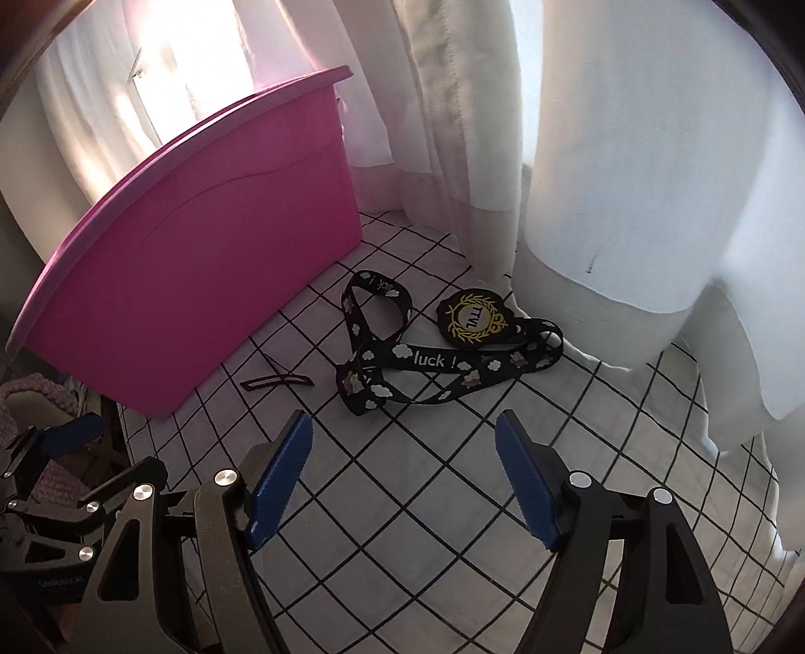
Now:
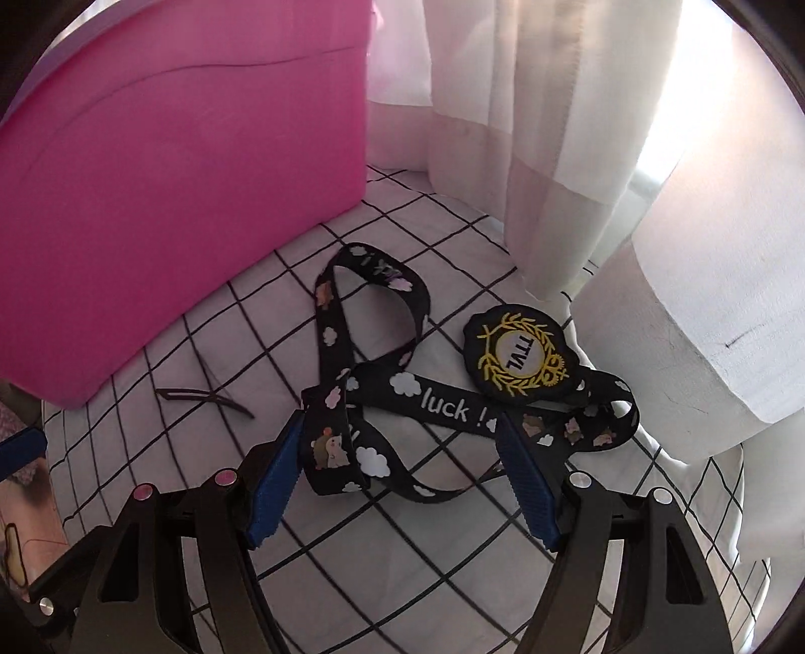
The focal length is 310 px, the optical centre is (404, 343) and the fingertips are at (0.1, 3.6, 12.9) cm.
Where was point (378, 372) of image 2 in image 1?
[385, 346]
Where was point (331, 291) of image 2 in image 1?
[352, 301]
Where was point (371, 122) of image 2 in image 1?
[356, 183]
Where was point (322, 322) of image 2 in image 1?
[350, 321]
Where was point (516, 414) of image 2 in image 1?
[476, 356]
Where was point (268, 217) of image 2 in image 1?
[301, 264]
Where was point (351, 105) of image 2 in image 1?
[340, 181]
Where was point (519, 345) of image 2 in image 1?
[473, 312]
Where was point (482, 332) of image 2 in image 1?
[448, 309]
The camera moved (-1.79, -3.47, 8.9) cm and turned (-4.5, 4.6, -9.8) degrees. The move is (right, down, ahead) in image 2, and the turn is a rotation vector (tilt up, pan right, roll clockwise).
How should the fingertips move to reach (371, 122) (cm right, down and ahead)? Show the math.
Same point in image 1: (356, 183)
Lens distortion: too large to triangulate
Depth by eye ≈ 20.7 cm
Right of the camera ≈ -2.8 cm
Down from the camera ≈ -18.2 cm
Offset = (right, down, depth) - fingertips = (-2.8, -18.2, 20.7) - (0.1, 3.6, 12.9) = (-2.9, -21.8, 7.8) cm
Would closing now pinch that exact spot? no
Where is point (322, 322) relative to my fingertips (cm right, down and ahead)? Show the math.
Same point in image 1: (350, 321)
Lens distortion: small
Corrected for the turn = (350, 321) rotated by (4.5, -4.6, 9.8) degrees = (330, 285)
Parallax in y = 285 - 322 = -37 px
Pixels from centre = 285 - 343 = -58 px
Depth = (focal length × move down - pixels from centre × move ahead) / parallax = (310 × (-3.47) - (-58) × 8.9) / (-37) = (-1075.7 - (-516.2)) / (-37) = -559.5 / (-37) = 15.1 cm
Right of the camera = (x - centre x) × depth / focal length = (322 - 404) × 15.1 / 310 = -4.0 cm
Down from the camera = (y - centre y) × depth / focal length = (322 - 343) × 15.1 / 310 = -1.0 cm
Offset = (right, down, depth) - fingertips = (-4.0, -1.0, 15.1) - (0.1, 3.6, 12.9) = (-4.1, -4.6, 2.2) cm
Would closing now pinch that exact spot? no
